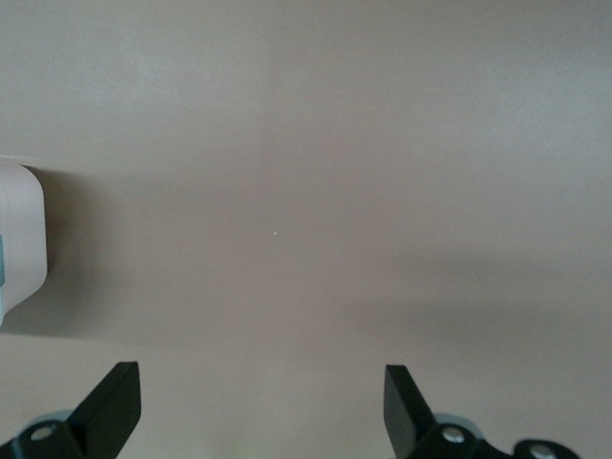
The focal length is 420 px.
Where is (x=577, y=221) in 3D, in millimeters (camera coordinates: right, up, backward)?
(381, 11, -592)

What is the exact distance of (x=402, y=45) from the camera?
54.4 cm

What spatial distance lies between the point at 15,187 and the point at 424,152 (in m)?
0.531

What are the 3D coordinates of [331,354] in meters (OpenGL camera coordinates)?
(0.039, -0.189, -0.635)

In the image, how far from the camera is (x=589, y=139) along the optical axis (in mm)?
568

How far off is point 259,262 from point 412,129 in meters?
0.283

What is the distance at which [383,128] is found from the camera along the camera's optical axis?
1.858ft

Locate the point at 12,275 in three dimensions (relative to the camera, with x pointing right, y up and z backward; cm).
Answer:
(-35.6, -5.6, -49.1)

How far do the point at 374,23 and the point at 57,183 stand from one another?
19.37 inches

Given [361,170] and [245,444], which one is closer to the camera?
[361,170]

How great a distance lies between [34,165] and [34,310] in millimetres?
223

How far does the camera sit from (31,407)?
658 millimetres

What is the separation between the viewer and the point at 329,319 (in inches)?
24.55

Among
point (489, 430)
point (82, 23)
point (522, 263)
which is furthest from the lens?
point (489, 430)

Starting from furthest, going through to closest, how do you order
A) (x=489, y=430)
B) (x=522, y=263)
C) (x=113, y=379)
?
(x=489, y=430) → (x=522, y=263) → (x=113, y=379)

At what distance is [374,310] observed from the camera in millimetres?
620

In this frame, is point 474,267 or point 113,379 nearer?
point 113,379

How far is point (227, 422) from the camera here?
66.1 cm

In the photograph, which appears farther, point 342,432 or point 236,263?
point 342,432

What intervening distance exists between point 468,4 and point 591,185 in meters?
0.298

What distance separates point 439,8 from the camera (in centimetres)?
53.4

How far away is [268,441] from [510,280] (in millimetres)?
449

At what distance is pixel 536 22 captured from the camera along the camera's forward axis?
538mm
